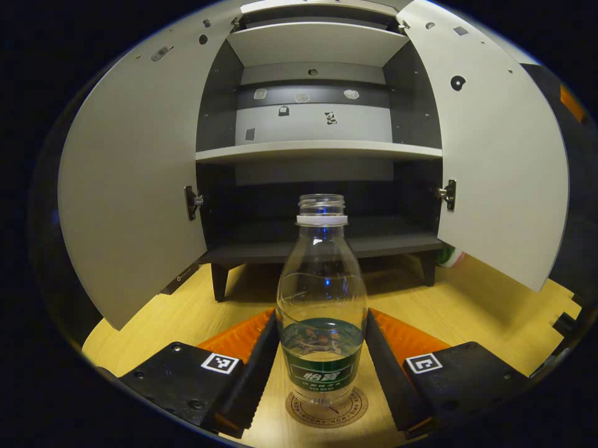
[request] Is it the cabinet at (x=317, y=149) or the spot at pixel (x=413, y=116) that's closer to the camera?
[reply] The cabinet at (x=317, y=149).
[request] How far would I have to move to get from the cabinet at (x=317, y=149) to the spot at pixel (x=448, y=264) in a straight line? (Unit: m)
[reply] 0.466 meters.
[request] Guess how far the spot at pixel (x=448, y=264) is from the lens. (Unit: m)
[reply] 0.414 meters.
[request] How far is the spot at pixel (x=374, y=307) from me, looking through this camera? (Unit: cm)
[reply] 33.7 centimeters.
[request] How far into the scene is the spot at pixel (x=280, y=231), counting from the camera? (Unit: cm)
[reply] 44.6 centimeters.
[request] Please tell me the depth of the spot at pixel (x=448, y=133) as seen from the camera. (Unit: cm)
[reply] 25.5 centimeters.
